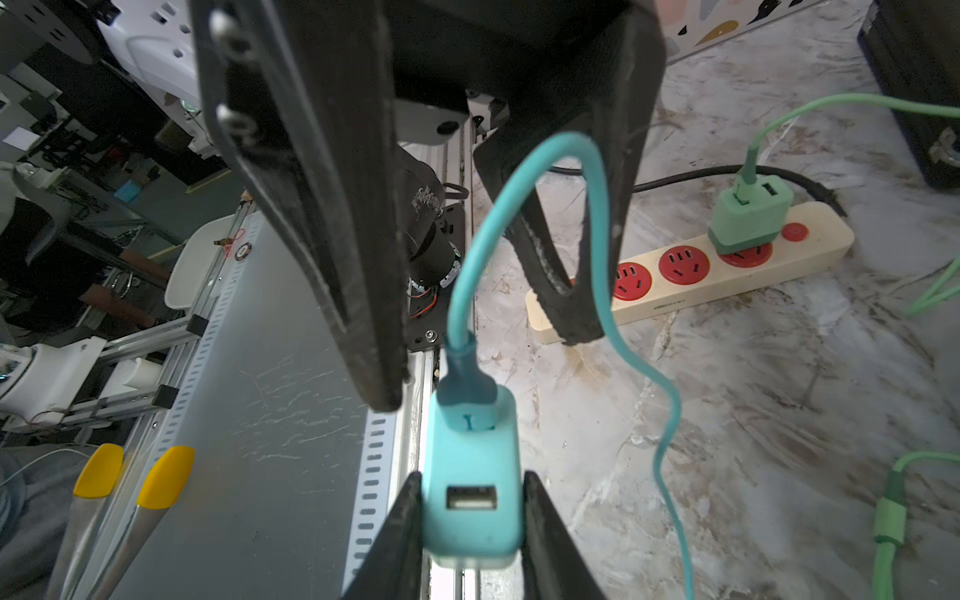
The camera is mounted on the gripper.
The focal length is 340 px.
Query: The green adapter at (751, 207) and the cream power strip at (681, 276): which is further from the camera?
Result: the cream power strip
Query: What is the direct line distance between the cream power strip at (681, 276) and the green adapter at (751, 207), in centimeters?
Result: 6.5 centimeters
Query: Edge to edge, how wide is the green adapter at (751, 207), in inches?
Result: 2.0 inches
